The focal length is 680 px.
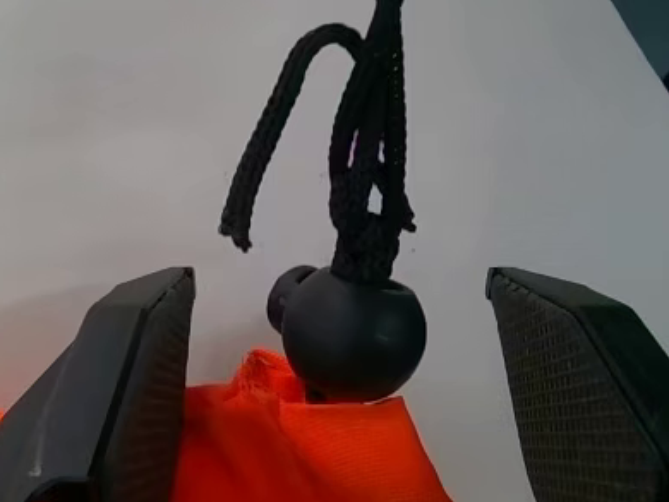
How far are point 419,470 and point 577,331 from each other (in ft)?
0.104

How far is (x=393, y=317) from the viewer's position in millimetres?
95

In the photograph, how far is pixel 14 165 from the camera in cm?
11.1

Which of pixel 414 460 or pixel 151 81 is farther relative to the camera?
pixel 151 81

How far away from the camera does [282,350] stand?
0.105 meters

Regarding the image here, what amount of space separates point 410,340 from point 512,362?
0.015 metres

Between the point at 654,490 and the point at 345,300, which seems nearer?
the point at 654,490

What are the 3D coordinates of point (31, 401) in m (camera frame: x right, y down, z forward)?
(-0.031, 0.015, 0.067)

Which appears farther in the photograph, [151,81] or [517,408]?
[151,81]

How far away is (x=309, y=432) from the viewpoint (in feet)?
0.308

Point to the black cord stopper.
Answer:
[354, 331]

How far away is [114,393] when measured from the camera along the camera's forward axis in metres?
0.067

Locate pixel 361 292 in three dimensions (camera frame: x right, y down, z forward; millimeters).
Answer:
(3, 6, 96)

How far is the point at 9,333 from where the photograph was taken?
0.315 feet

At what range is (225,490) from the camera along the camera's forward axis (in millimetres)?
93

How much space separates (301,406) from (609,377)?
4.3cm

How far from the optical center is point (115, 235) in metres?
0.110
